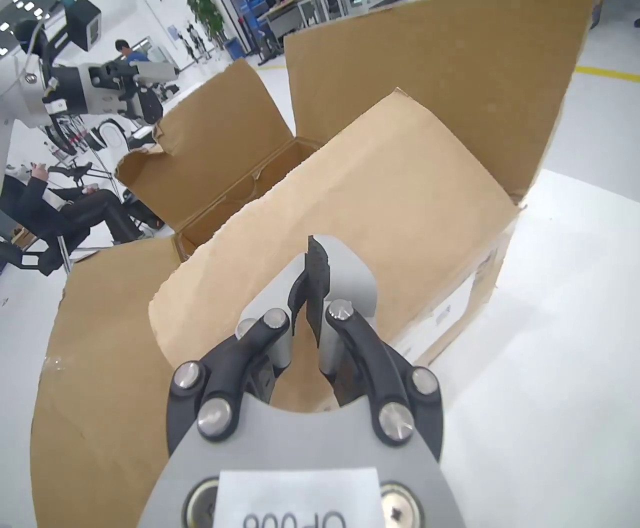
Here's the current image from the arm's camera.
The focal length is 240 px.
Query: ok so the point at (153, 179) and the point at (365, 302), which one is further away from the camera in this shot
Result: The point at (153, 179)
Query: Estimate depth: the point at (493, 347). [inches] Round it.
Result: 10 inches
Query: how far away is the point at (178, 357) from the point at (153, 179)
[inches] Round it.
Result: 10 inches
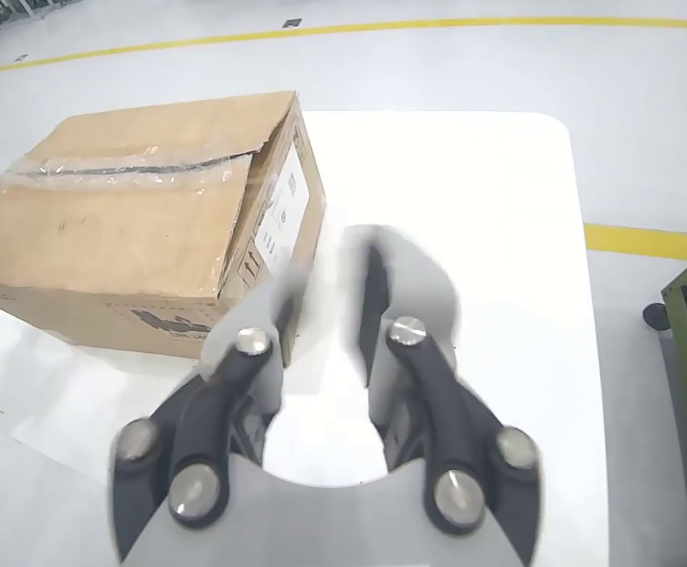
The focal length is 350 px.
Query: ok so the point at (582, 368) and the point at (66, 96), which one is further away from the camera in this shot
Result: The point at (66, 96)
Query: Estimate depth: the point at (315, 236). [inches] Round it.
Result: 17 inches
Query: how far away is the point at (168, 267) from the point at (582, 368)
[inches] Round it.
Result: 14 inches
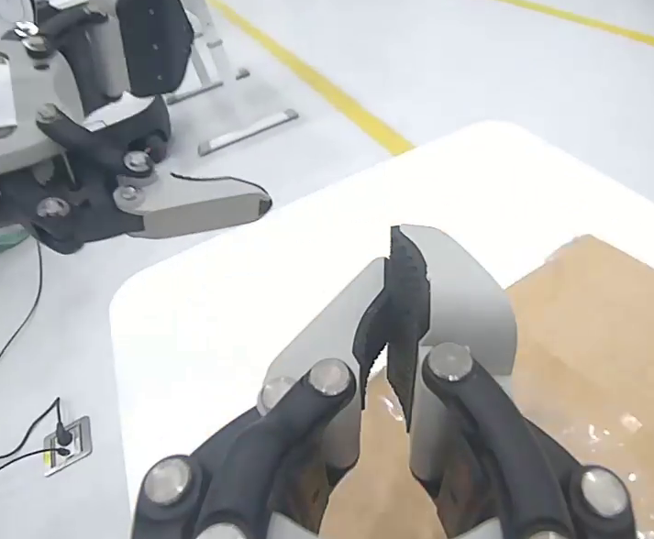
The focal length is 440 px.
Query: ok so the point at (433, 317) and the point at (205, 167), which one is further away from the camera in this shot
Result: The point at (205, 167)
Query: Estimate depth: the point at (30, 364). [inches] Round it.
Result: 55 inches
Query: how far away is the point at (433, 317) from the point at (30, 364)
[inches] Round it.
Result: 62 inches
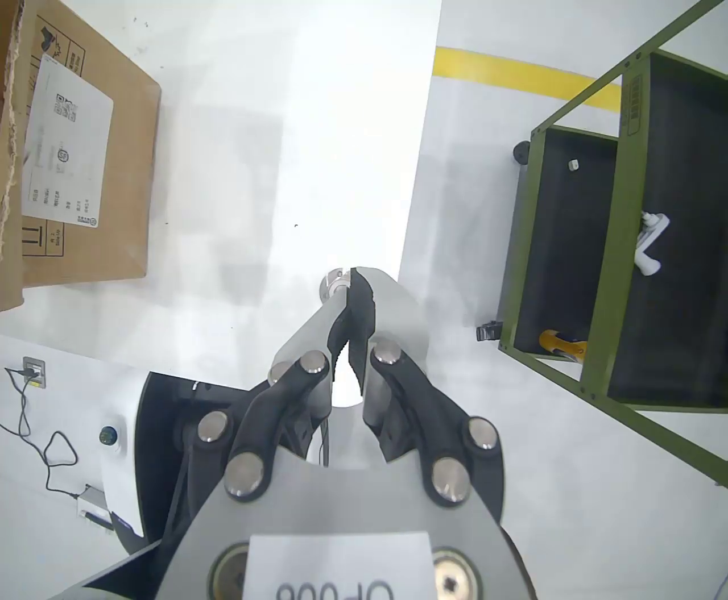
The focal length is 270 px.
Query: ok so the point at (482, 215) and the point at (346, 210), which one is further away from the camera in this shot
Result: The point at (482, 215)
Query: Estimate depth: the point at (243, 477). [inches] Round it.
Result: 2 inches
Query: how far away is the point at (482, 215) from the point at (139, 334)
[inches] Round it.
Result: 37 inches
